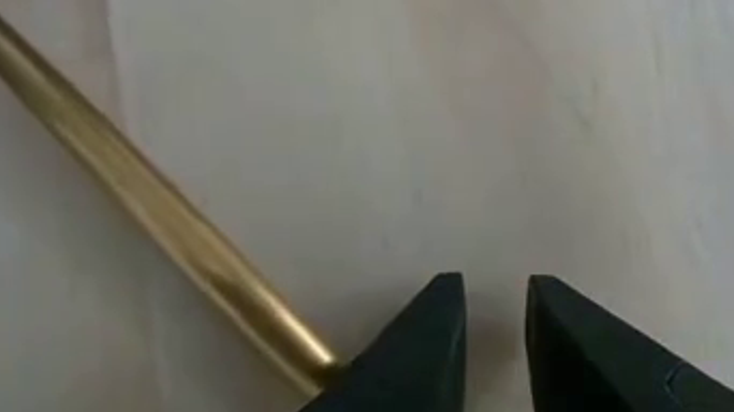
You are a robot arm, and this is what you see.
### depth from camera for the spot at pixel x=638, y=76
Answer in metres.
Roughly 0.120m from the viewpoint.

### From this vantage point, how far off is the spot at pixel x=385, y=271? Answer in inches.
I'd estimate 4.3in.

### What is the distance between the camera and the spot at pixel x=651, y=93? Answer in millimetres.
Roughly 119mm from the viewpoint.

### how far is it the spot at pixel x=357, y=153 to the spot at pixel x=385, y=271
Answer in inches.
The distance is about 0.8in.

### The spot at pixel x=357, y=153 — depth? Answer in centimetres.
Close to 11.3cm.

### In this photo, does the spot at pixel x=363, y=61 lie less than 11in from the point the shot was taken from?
yep

